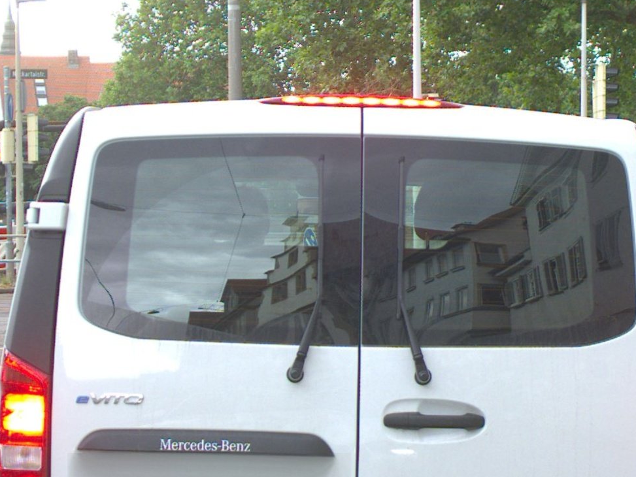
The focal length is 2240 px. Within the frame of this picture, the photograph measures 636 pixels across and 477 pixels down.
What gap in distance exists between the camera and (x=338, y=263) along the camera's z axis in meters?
5.44

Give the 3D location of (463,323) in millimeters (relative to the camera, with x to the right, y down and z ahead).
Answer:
(356, 209, 5490)

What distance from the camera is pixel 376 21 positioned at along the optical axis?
158ft

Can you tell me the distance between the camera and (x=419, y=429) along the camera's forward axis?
5.41 m

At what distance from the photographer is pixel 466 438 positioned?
541 cm

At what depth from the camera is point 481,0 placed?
44504 mm

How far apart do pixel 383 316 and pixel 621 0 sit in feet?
146

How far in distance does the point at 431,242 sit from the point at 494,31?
44.7 meters

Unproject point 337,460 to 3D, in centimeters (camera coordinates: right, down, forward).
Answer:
(5, 53, 541)

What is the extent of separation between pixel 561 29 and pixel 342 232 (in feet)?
146

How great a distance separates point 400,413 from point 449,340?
0.70 ft

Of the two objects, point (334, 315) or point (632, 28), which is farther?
point (632, 28)

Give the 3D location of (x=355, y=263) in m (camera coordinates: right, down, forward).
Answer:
(0.09, 0.06, 5.43)

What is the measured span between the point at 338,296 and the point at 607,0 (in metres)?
44.5

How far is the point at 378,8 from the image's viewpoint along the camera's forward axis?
48.0 m

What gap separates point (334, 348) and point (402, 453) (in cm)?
30

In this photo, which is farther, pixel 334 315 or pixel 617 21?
pixel 617 21

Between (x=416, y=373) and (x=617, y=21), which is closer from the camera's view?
(x=416, y=373)

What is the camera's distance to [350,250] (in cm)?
548

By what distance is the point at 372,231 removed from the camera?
17.9 feet

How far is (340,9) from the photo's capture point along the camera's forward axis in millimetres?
47458
